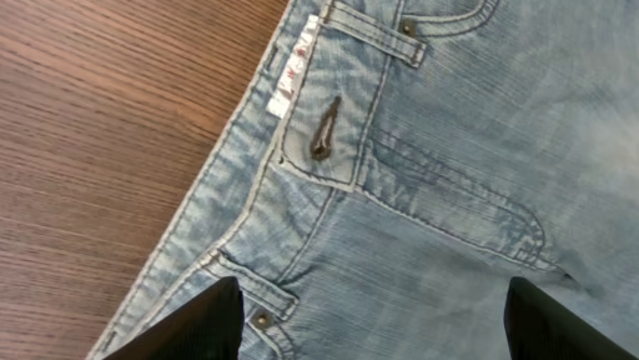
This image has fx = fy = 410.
**Reading the photo as a north-up map, which of the denim located at column 553, row 140 or the small white label located at column 295, row 66 would you reach first when walking in from its southern edge?**
the denim

**Trimming a strip off just one side edge, which side, right or left, would you crop to cut out the denim located at column 553, row 140 but keep the small white label located at column 295, row 66?**
right

